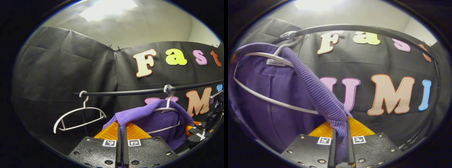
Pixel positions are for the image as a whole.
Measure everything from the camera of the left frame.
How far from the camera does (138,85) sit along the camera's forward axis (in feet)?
2.133

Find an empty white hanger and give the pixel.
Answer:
(78, 116)

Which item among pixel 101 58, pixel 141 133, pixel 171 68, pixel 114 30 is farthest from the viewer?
pixel 114 30

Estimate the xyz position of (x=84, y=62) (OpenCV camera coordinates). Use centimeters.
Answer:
(-22.0, -19.0, 54.4)

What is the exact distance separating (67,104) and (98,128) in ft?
1.185

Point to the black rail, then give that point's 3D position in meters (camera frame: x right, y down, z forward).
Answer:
(125, 92), at (0.045, 0.035, 0.248)

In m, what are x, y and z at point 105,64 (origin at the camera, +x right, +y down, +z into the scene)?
(-0.069, -0.211, 0.711)

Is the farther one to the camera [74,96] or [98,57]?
[98,57]

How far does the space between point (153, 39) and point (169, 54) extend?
86.1 cm

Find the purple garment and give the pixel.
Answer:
(160, 121)

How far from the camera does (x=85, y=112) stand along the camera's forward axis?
0.314 metres

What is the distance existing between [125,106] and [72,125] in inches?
19.92

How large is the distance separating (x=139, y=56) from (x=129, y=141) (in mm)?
784

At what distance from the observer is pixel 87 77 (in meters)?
0.546

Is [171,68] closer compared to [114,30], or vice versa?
[171,68]

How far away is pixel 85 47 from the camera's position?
22.12 inches

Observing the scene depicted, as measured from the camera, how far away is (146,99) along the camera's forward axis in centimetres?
59.1

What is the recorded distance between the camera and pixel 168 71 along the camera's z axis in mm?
510

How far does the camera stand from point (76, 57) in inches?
19.19

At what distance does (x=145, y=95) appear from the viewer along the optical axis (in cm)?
59.7
